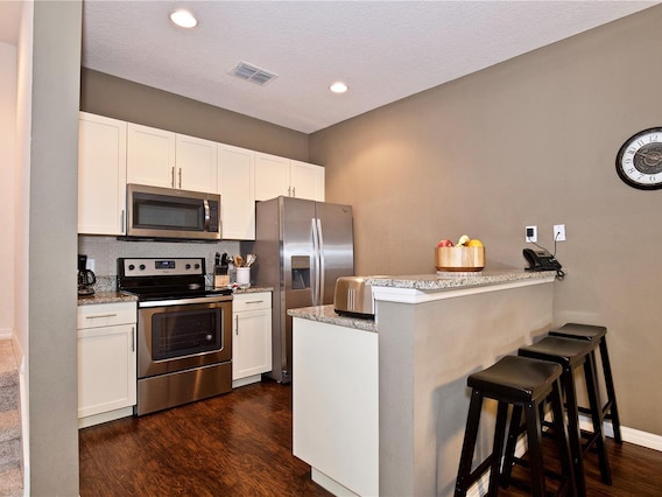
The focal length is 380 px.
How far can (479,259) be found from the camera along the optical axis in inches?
81.4

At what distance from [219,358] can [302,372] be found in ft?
5.01

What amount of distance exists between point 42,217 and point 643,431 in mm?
3591

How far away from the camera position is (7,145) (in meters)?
2.95

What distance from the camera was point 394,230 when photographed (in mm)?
3829

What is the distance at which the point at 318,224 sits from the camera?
387 centimetres

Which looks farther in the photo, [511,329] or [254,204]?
[254,204]

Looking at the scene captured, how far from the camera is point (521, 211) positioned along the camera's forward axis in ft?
9.42

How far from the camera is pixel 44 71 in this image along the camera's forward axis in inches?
66.7

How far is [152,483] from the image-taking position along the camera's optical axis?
204cm

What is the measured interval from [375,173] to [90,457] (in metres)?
3.29

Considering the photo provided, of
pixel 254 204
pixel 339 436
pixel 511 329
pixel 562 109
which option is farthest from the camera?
pixel 254 204

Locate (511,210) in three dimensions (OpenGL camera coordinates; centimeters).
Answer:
(143, 30, -294)

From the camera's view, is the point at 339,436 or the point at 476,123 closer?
the point at 339,436

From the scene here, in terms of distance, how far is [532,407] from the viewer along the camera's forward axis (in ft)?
4.52

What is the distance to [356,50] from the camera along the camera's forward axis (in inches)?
112

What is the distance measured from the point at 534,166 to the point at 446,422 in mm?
2075

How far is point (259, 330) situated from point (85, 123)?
2.21 meters

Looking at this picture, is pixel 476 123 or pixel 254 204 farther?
pixel 254 204

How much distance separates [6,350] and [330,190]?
3.21 meters

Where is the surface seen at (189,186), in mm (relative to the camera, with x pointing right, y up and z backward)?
(-1286, 569, -3473)

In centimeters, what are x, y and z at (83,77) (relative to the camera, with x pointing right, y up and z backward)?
(-205, 142, -319)

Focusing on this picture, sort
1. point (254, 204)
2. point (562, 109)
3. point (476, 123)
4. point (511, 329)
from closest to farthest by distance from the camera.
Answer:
point (511, 329) → point (562, 109) → point (476, 123) → point (254, 204)
